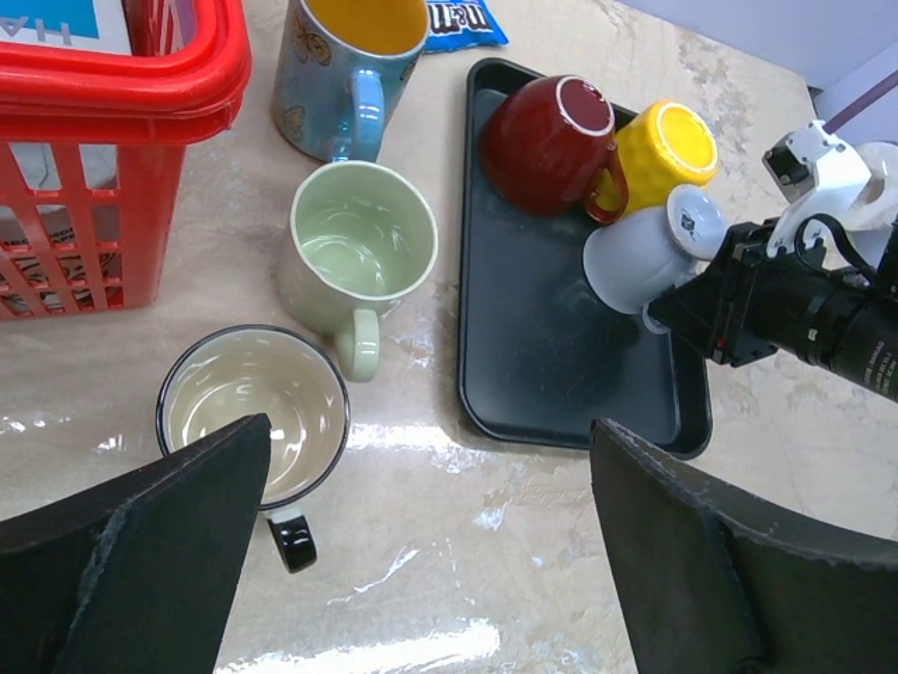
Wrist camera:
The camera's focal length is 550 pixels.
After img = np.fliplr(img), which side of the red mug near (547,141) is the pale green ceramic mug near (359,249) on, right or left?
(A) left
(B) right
B
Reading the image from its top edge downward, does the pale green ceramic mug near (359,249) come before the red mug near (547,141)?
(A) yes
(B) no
B
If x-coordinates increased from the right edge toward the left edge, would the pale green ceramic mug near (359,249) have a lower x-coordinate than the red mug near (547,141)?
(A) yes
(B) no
B
